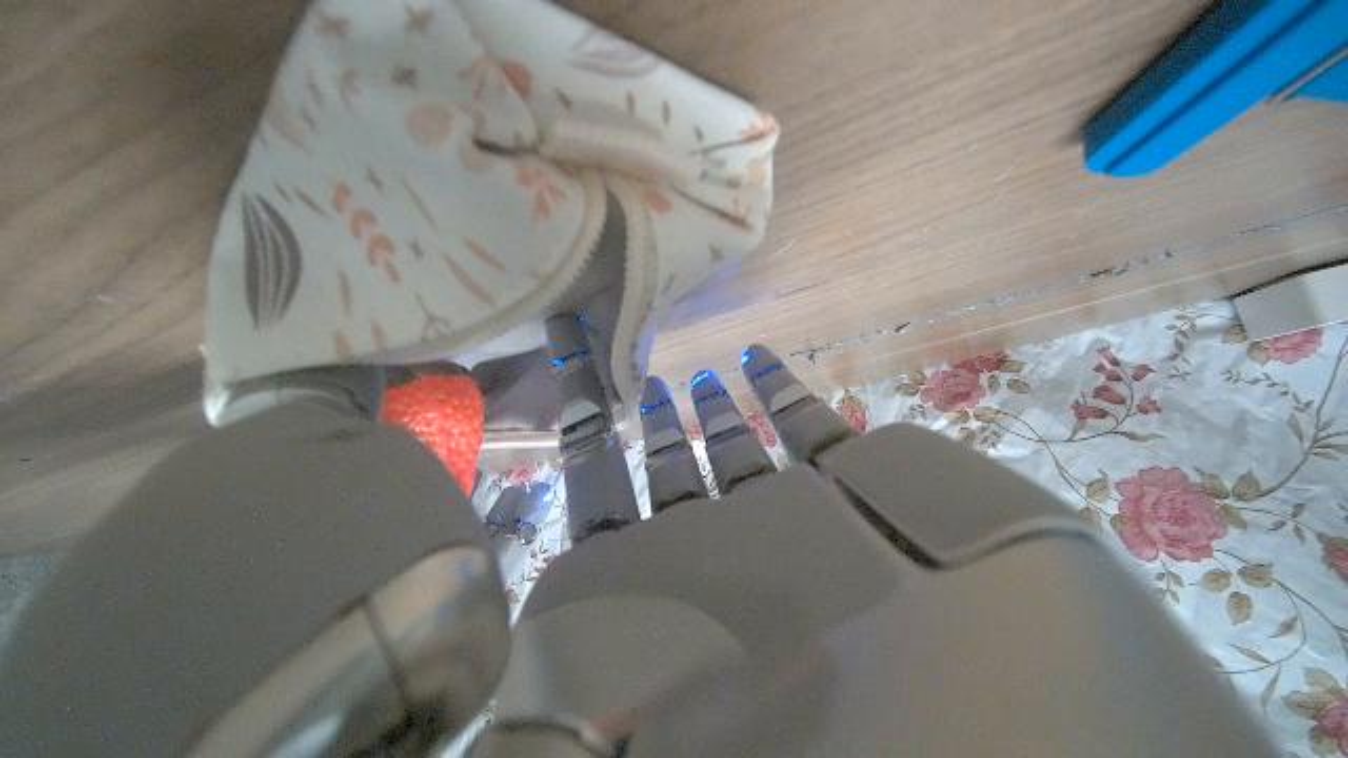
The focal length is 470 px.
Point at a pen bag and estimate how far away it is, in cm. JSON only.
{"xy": [485, 171], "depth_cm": 7.3}
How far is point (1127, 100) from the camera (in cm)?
11.8
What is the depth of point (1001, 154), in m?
0.139
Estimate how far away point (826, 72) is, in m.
0.097
